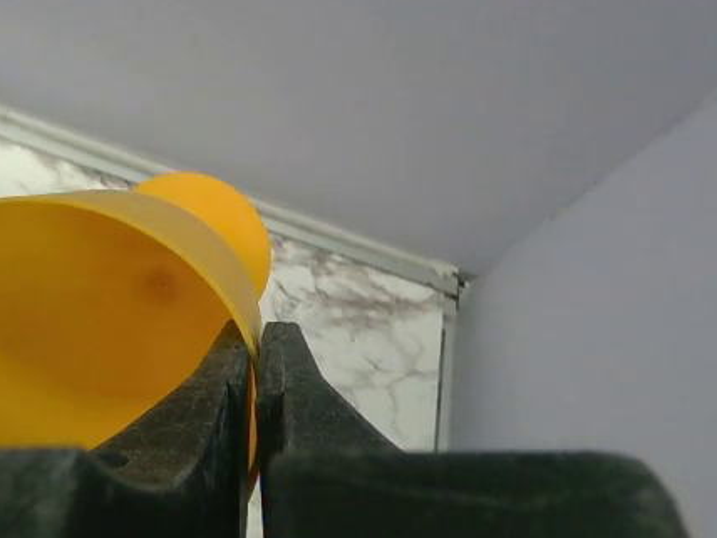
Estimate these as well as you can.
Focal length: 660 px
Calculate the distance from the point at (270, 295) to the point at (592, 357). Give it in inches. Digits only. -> 11.6
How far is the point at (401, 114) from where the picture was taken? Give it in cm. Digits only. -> 58.1
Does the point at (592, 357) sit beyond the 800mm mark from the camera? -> no
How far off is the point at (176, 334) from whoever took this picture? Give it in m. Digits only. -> 0.193
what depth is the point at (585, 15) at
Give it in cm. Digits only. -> 47.8
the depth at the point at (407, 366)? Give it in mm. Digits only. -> 683
